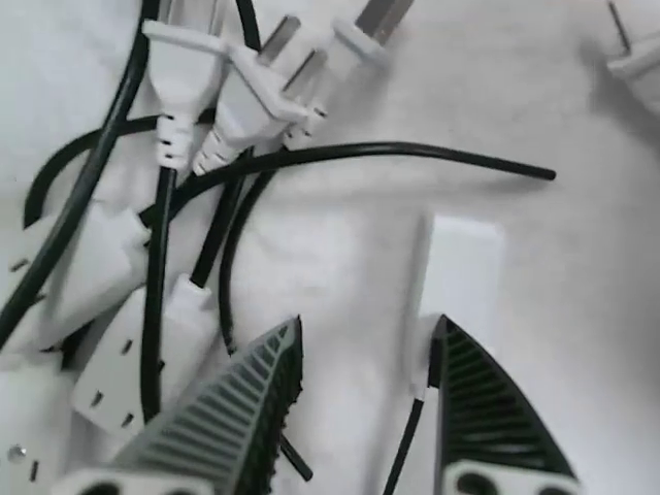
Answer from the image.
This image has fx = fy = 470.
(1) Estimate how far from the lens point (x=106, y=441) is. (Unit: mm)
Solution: 163 mm
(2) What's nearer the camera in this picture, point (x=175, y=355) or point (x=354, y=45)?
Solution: point (x=354, y=45)
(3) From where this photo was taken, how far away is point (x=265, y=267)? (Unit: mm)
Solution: 143 mm
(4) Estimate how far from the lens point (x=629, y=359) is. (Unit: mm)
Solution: 145 mm
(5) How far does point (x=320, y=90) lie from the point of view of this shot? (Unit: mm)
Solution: 126 mm
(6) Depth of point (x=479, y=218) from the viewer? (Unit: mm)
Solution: 135 mm
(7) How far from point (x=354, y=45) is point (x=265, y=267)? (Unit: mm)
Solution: 67 mm
